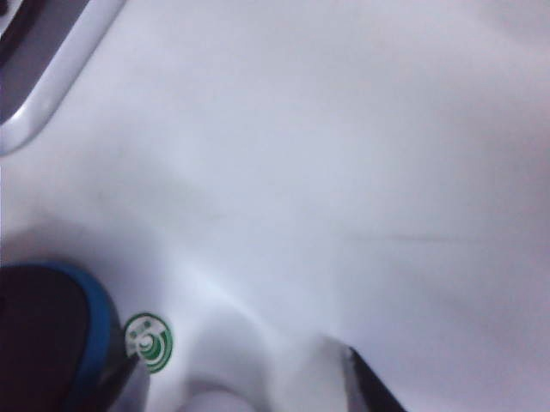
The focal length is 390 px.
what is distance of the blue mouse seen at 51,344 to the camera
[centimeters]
9.7 centimeters.
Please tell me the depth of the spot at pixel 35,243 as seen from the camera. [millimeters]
126 millimeters.
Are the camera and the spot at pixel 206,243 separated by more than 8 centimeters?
Yep.
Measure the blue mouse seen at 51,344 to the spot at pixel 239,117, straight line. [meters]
0.077 meters.
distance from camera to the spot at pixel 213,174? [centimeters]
11.5 centimeters.
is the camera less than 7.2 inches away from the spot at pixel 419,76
Yep.
